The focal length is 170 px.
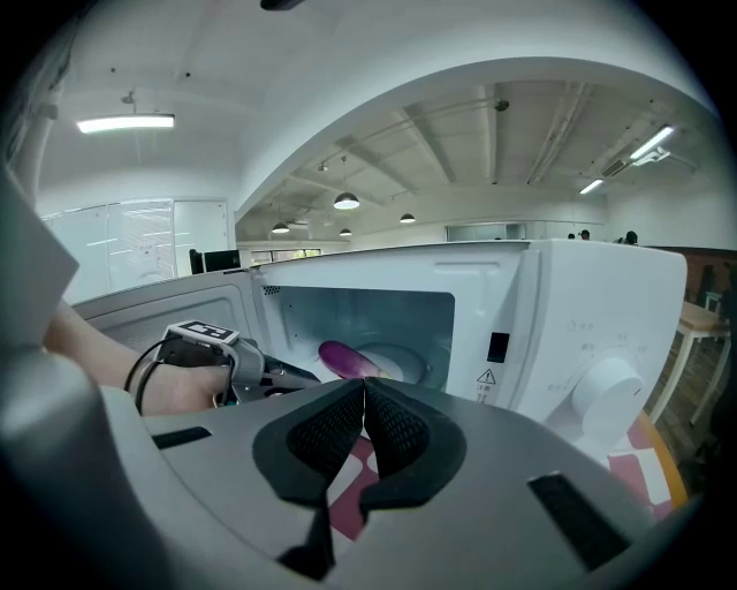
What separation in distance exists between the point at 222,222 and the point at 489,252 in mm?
3768

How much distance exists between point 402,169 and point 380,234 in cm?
221.2

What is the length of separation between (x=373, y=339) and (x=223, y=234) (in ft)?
11.584

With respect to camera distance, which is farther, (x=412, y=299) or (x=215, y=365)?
(x=412, y=299)

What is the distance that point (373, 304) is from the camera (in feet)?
1.479

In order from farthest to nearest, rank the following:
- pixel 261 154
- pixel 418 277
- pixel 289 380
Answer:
pixel 261 154 > pixel 289 380 > pixel 418 277

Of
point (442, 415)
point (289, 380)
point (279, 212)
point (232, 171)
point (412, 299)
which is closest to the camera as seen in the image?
point (442, 415)

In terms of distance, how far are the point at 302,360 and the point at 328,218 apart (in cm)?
591.8

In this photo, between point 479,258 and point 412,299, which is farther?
point 412,299

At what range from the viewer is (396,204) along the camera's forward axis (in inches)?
211.16

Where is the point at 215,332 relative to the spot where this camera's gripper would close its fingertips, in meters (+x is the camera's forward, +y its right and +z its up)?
(0.043, -0.154, 0.010)

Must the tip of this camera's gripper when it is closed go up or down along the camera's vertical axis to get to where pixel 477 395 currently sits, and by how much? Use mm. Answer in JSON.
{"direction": "down", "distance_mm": 24}

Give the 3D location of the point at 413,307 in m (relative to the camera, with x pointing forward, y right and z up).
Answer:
(0.393, 0.108, -0.035)

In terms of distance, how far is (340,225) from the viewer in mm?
5807

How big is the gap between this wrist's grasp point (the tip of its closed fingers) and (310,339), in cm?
29.2

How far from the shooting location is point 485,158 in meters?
3.103

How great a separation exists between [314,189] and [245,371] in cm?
507.9

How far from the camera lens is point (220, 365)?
13.4 centimetres

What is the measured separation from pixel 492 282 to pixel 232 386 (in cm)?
22.6

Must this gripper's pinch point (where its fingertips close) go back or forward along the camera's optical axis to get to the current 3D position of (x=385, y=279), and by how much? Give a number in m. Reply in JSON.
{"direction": "forward", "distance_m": 0.028}

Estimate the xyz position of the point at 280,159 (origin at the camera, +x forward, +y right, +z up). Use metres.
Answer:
(1.558, -0.971, 1.485)

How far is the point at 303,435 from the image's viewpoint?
0.189ft

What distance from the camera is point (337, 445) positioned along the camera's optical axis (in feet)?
0.245

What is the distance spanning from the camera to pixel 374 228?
5787mm

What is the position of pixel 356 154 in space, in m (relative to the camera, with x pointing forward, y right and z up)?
(3.173, -0.229, 2.941)

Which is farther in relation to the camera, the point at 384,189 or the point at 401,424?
the point at 384,189

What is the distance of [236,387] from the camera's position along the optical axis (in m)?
0.128
